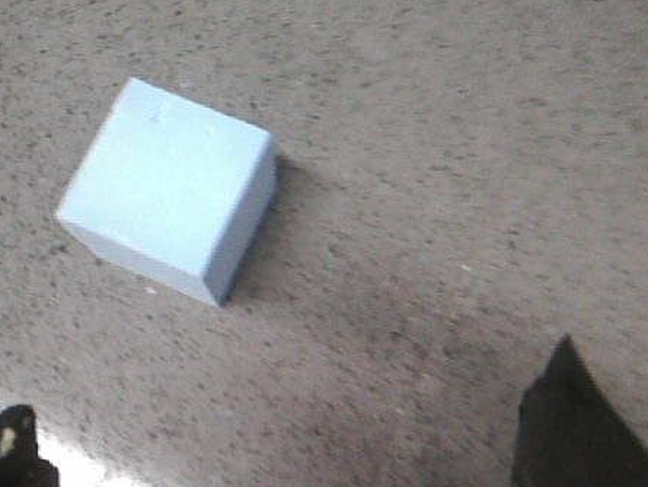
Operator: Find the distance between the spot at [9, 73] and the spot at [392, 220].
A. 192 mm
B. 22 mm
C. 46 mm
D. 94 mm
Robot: A.
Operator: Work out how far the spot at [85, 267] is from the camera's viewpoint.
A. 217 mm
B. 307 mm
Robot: B.
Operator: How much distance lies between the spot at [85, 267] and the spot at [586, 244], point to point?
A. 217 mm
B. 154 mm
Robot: A.
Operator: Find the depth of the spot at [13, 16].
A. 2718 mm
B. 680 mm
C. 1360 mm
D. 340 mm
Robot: D.
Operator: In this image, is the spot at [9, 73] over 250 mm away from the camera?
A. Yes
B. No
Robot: A.
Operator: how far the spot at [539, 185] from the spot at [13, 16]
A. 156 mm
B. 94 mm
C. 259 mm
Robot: C.
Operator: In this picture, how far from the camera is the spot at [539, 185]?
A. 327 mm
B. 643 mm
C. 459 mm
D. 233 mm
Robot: A.
